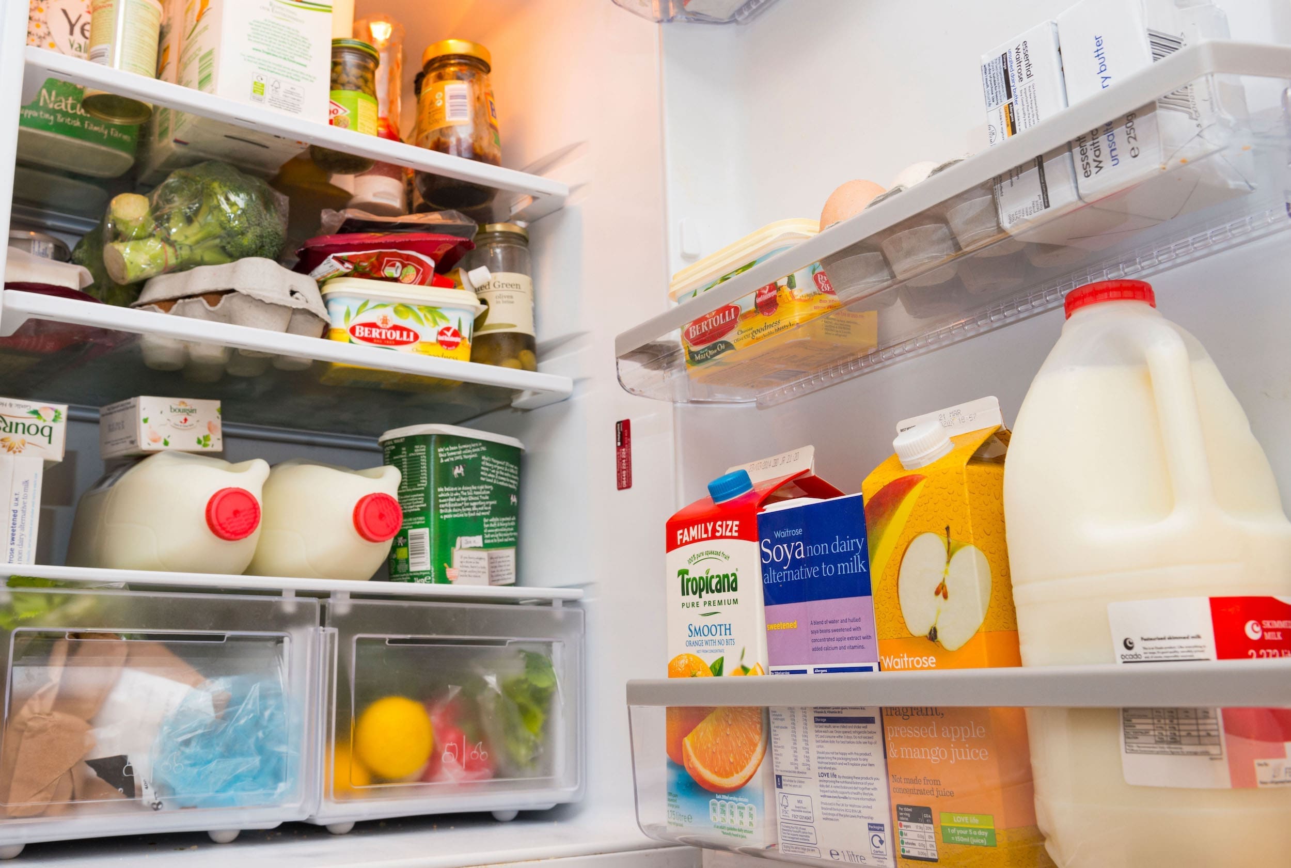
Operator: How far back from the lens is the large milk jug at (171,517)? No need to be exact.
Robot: Around 1.3 meters.
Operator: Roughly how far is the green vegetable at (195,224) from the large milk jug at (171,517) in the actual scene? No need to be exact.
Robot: Around 0.3 meters, point to point.
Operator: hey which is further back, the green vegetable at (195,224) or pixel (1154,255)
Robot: The green vegetable at (195,224) is the more distant one.
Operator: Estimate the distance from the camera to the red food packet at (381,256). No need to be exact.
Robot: Roughly 1.4 meters from the viewpoint.
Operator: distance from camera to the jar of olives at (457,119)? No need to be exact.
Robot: It's roughly 1.5 meters from the lens.
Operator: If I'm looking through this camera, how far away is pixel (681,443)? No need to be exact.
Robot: The depth is 1.4 meters.
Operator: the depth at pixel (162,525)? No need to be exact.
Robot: It's about 1.3 meters away.
